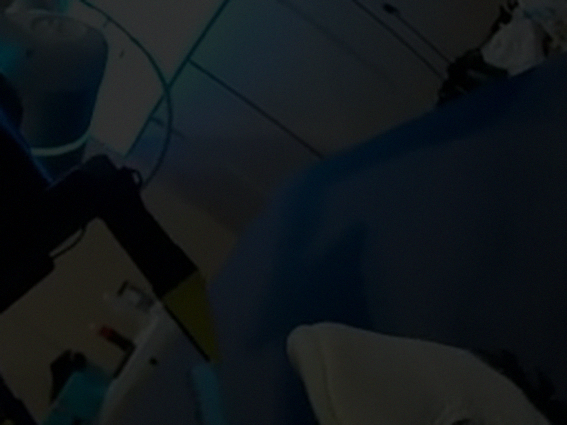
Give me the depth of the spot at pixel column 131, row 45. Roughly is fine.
The camera is 1.6 meters from the spot at pixel column 131, row 45.

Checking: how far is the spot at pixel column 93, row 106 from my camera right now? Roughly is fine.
Roughly 0.4 meters.

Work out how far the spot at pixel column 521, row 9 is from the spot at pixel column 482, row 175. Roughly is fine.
That's roughly 2.0 meters.

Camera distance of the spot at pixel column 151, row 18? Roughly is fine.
Looks like 1.5 meters.

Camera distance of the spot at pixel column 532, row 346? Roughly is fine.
Somewhere near 0.2 meters.

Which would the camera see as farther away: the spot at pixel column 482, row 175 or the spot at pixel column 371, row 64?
Looks like the spot at pixel column 371, row 64.

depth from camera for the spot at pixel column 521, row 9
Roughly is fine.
It's roughly 1.8 meters from the lens.

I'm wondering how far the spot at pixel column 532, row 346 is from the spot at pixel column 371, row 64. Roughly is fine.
About 2.3 meters, straight-line.

